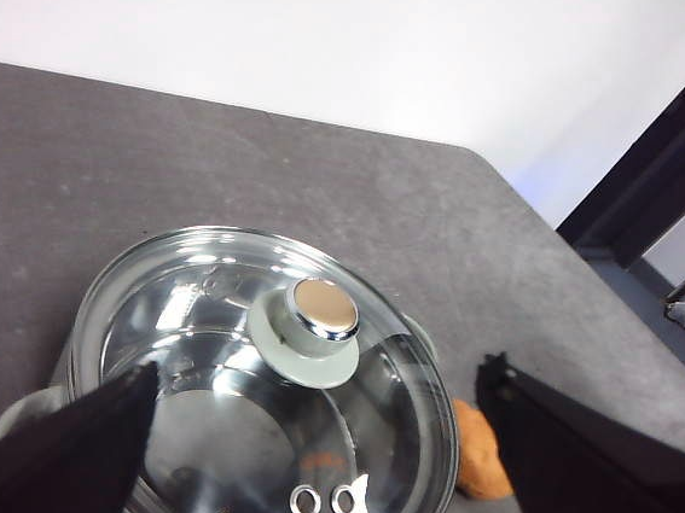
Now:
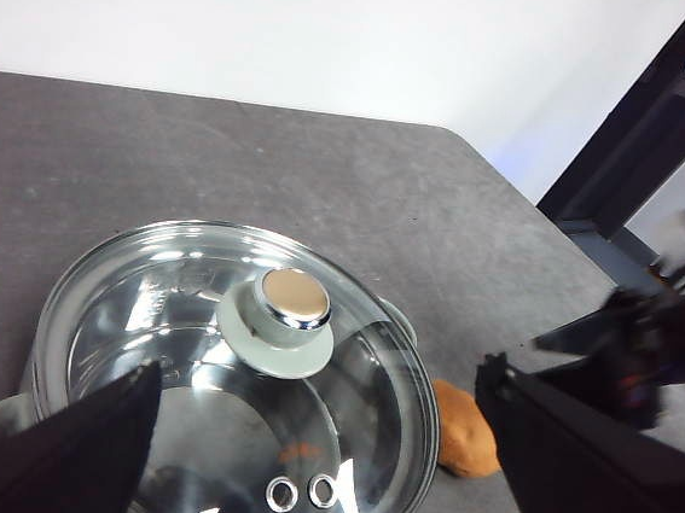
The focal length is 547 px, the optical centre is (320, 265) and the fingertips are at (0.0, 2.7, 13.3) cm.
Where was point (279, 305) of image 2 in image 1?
[309, 314]
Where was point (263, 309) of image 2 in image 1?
[294, 317]
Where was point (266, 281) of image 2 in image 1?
[297, 291]
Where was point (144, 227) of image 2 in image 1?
[179, 230]
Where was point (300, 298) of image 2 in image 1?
[329, 309]
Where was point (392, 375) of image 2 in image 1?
[411, 390]
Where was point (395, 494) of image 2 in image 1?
[413, 509]
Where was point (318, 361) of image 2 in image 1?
[344, 372]
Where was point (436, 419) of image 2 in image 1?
[456, 437]
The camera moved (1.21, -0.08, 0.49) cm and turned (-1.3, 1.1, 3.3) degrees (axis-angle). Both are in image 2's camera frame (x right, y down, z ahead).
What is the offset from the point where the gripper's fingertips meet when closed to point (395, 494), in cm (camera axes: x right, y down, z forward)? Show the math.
In image 1: (413, 509)
Lens distortion: small
With the camera's turn undone = (413, 509) rotated by (1.3, -1.1, -3.3) degrees = (415, 488)
Shift in x = 415 − 395 = 20 px
Pixels from centre = 415 − 320 = 95 px
Depth = (focal length × move right − pixels from centre × move ahead) / shift = (547 × 1.21 − 95 × 0.49) / 20 = (661.87 − 46.55) / 20 = 615.32 / 20 = 30.8 cm
Right of the camera = (x − centre x) × depth / focal length = (395 − 320) × 30.8 / 547 = 4.2 cm
Down from the camera = (y − centre y) × depth / focal length = (494 − 265) × 30.8 / 547 = 12.9 cm
Offset = (right, down, depth) − fingertips = (4.2, 12.9, 30.8) − (0.0, 2.7, 13.3) = (4.2, 10.2, 17.5) cm
Between the fingers? no
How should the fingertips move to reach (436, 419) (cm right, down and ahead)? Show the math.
In image 1: (456, 437)
Lens distortion: small
With the camera's turn undone = (456, 437) rotated by (1.3, -1.1, -3.3) degrees = (453, 415)
Shift in x = 453 − 436 = 17 px
Pixels from centre = 453 − 320 = 133 px
Depth = (focal length × move right − pixels from centre × move ahead) / shift = (547 × 1.21 − 133 × 0.49) / 17 = (661.87 − 65.17) / 17 = 596.7 / 17 = 35.1 cm
Right of the camera = (x − centre x) × depth / focal length = (436 − 320) × 35.1 / 547 = 7.4 cm
Down from the camera = (y − centre y) × depth / focal length = (419 − 265) × 35.1 / 547 = 9.9 cm
Offset = (right, down, depth) − fingertips = (7.4, 9.9, 35.1) − (0.0, 2.7, 13.3) = (7.4, 7.2, 21.8) cm
Between the fingers? no
